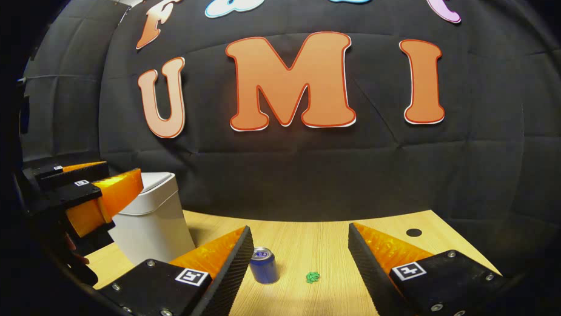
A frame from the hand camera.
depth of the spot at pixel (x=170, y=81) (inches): 23
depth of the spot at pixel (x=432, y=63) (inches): 16
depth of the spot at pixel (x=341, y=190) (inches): 24
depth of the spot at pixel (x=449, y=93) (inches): 17
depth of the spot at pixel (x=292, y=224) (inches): 27
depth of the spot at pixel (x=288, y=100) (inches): 21
